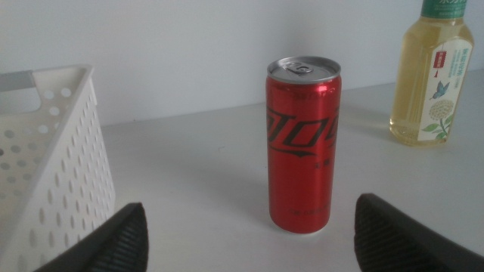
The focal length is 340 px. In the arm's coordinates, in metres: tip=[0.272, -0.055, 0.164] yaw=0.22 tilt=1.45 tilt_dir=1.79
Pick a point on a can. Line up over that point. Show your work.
Can: at (302, 143)
Where the gripper would land: below the picture
Error right in the picture ≈ 0.041 m
Error up in the picture ≈ 0.129 m
Picture right, in the arm's axes = (cos(yaw), sin(yaw)) = (cos(0.22), sin(0.22)) = (0.976, 0.218)
Picture up, in the arm's axes = (-sin(yaw), cos(yaw)) = (-0.218, 0.976)
Move = error right × picture right + error up × picture up = 0.041 × (0.976, 0.218) + 0.129 × (-0.218, 0.976) = (0.012, 0.135) m
Target = tip + move = (0.272, -0.055) + (0.012, 0.135) = (0.284, 0.080) m
Distance to move = √(0.012² + 0.135²) = 0.136 m
Lined up already (within 0.02 m)? 0.136 ≥ 0.02, so no
